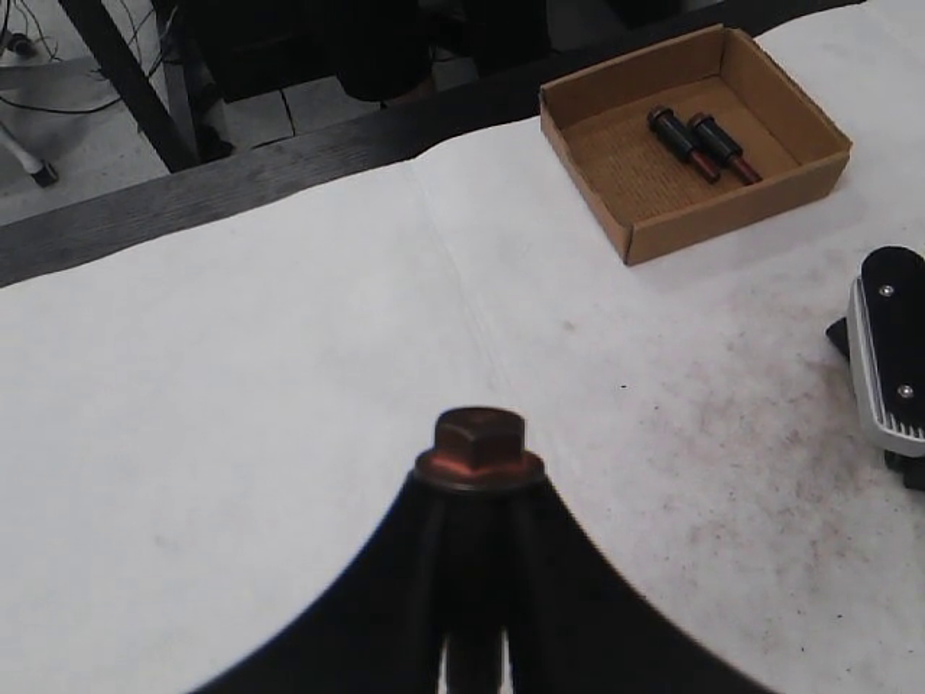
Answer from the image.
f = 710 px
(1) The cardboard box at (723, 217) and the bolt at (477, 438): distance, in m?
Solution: about 0.403 m
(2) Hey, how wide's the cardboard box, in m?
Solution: about 0.169 m
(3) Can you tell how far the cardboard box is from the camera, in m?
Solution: about 0.464 m
